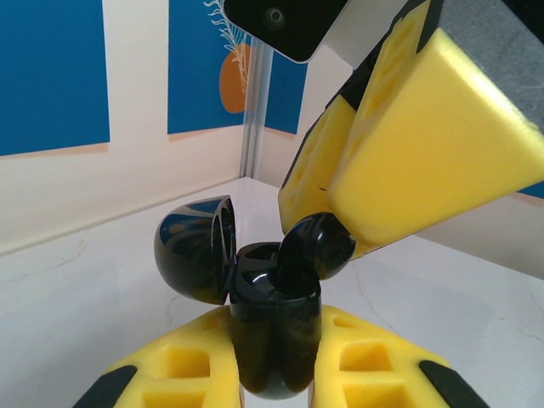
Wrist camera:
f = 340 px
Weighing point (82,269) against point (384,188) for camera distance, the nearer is point (384,188).
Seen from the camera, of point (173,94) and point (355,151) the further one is point (173,94).
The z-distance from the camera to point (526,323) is 0.462 m.
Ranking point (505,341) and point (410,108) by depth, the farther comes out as point (505,341).
